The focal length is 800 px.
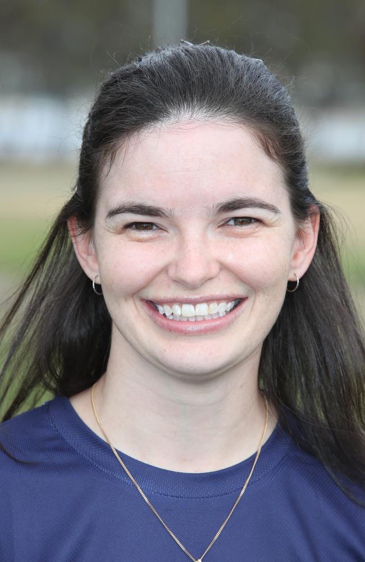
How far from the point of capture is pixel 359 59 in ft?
121

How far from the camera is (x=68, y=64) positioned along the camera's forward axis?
3688 cm

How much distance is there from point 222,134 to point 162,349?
645 millimetres

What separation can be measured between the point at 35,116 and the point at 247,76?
2888 cm

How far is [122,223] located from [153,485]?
2.57 feet

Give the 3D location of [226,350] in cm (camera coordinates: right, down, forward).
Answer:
(13, 20, 234)

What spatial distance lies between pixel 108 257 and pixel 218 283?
0.33 m

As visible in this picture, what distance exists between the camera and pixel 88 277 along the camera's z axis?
2.77 m

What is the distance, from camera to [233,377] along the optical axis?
2490 millimetres

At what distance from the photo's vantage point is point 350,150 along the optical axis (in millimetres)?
27719

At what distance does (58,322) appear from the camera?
9.18ft

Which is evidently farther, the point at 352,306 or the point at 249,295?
the point at 352,306

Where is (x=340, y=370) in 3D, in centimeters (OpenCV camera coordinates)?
(55, 31, 279)

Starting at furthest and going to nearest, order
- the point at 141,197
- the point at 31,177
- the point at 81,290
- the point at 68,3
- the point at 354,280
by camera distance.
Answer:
the point at 68,3, the point at 31,177, the point at 354,280, the point at 81,290, the point at 141,197

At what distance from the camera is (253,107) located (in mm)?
2436

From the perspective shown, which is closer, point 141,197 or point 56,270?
point 141,197

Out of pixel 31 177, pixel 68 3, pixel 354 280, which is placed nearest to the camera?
pixel 354 280

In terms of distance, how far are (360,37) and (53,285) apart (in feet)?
118

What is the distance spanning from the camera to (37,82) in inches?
1446

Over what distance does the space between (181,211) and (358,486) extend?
1.07 meters

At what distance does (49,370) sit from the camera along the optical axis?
2.83 meters

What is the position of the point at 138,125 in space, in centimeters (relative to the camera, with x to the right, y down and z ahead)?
(-13, -46, 236)

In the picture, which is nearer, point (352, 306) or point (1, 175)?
point (352, 306)
